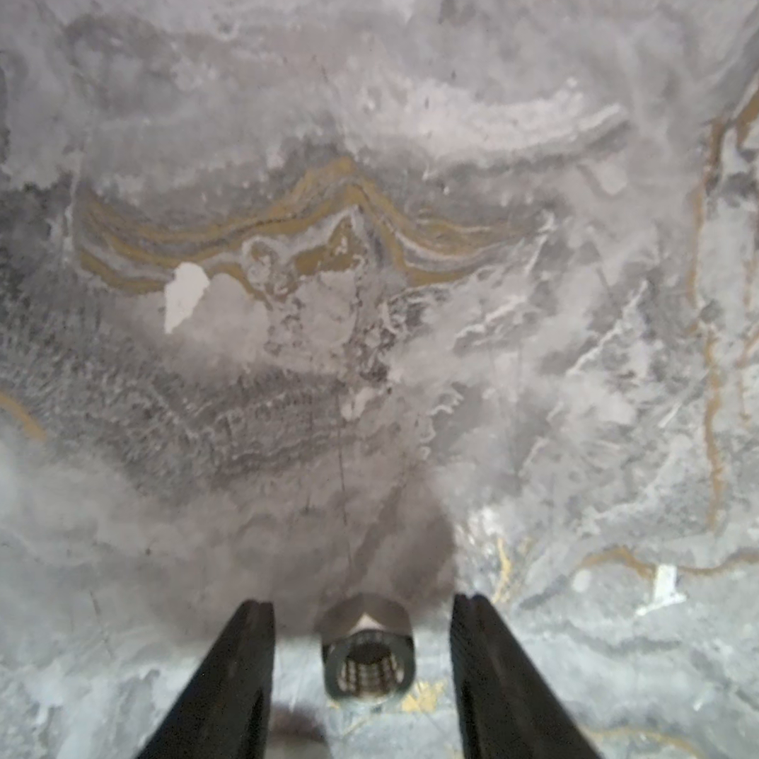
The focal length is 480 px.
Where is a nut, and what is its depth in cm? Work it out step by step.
Location: (368, 624)
Edges: (321, 653), (412, 642)
Apparent size = sqrt((412 - 321)^2 + (653 - 642)^2) = 92 px
True size ≈ 1.9 cm
Depth = focal length * true size / apparent size = 480 * 1.9 / 92 = 9.9 cm
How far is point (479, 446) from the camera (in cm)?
9.5
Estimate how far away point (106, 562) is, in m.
0.093
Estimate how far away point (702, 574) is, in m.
0.105
